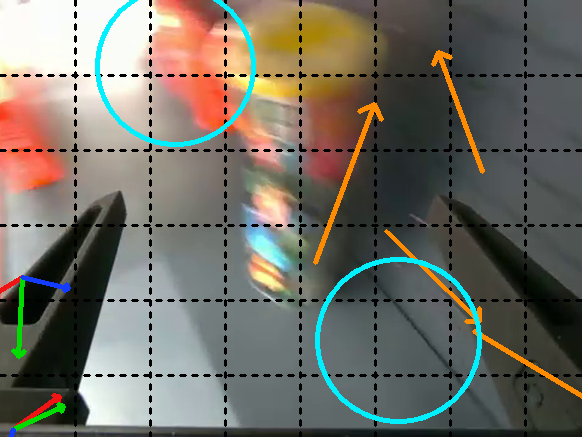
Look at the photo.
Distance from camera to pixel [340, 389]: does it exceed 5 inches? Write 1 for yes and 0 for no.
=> 1
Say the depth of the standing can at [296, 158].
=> Roughly 8.4 inches from the viewpoint.
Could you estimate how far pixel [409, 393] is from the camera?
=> The camera is 11.3 inches from pixel [409, 393].
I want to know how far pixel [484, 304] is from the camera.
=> It's roughly 3.9 inches from the lens.
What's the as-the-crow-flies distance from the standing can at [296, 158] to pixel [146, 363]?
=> About 7.4 inches.
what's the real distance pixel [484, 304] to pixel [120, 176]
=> About 14.7 inches apart.
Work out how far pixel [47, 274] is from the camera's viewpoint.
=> That's 3.3 inches.
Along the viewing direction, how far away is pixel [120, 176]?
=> About 15.4 inches from the camera.
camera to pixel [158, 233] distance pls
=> That's 13.8 inches.
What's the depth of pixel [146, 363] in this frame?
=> Depth: 11.0 inches.
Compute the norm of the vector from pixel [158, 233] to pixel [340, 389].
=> Straight line: 7.9 inches.
